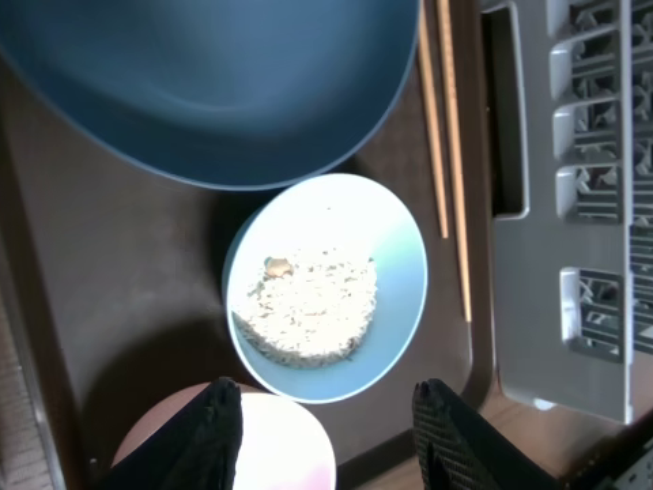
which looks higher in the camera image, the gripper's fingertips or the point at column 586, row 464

the gripper's fingertips

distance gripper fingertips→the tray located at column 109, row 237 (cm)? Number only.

16.3

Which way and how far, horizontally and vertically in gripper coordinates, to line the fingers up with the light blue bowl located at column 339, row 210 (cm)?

0.8 right, 2.2 down

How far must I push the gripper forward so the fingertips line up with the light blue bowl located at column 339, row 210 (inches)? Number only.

6.7

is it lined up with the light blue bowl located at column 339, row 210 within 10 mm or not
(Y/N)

N

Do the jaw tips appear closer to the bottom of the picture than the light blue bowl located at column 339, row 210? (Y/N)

Y

